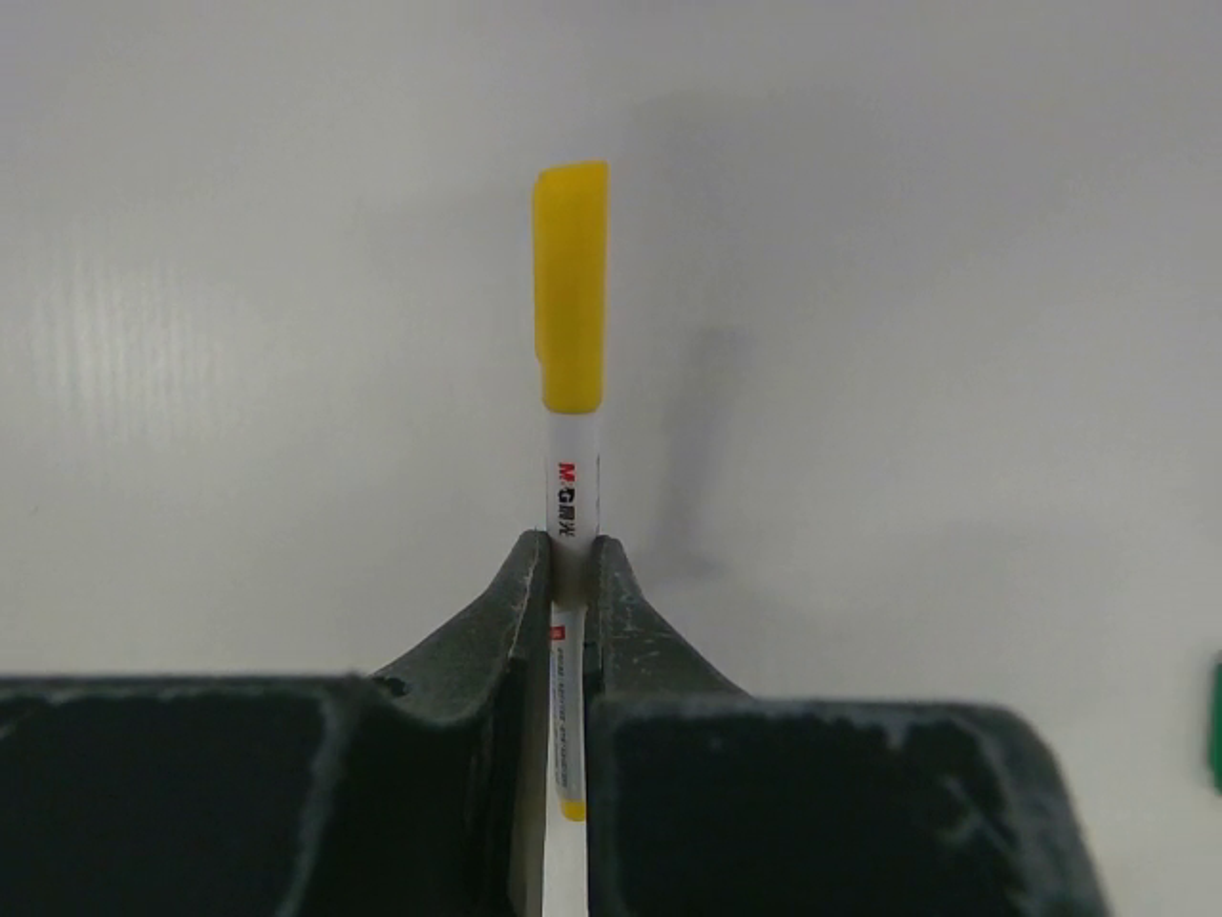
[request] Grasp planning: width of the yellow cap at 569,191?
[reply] About 0.4 in.
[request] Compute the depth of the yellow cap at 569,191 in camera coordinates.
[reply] The depth is 4.7 in.
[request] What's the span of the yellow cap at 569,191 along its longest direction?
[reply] around 1.6 in
